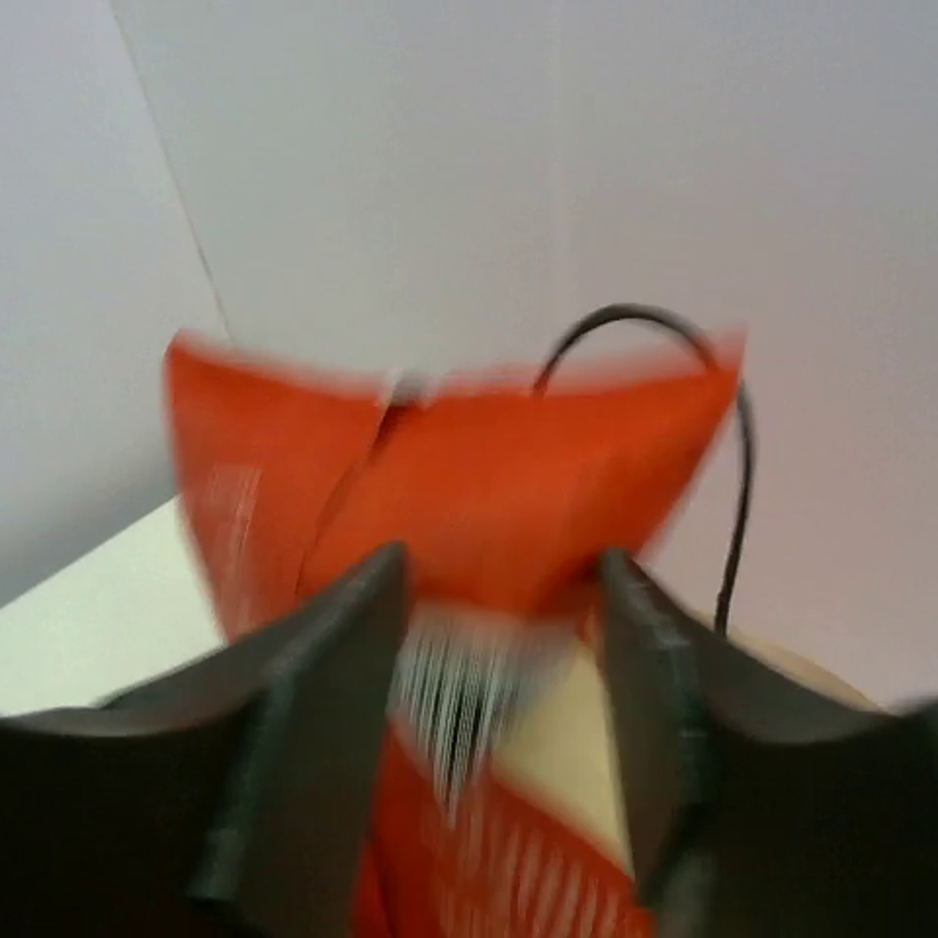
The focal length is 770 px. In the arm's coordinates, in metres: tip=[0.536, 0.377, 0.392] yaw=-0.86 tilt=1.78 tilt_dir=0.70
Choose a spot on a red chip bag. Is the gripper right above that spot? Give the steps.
Red chip bag: at (505, 483)
Spot straight below the gripper: (503, 583)
Gap right in the image ≈ 0.001 m
Gap up in the image ≈ 0.014 m
Image right, in the arm's axes = (cos(yaw), sin(yaw)) = (cos(-0.86), sin(-0.86)) = (0.652, -0.758)
Image up, in the arm's axes = (-sin(yaw), cos(yaw)) = (0.758, 0.652)
Move = gap right × image right + gap up × image up = 0.001 × (0.652, -0.758) + 0.014 × (0.758, 0.652) = (0.011, 0.008) m
New position = tip + move = (0.536, 0.377) + (0.011, 0.008) = (0.547, 0.385) m
Length of the move = √(0.011² + 0.008²) = 0.014 m
Lined up (within 0.02 m)? 0.014 < 0.02, so yes
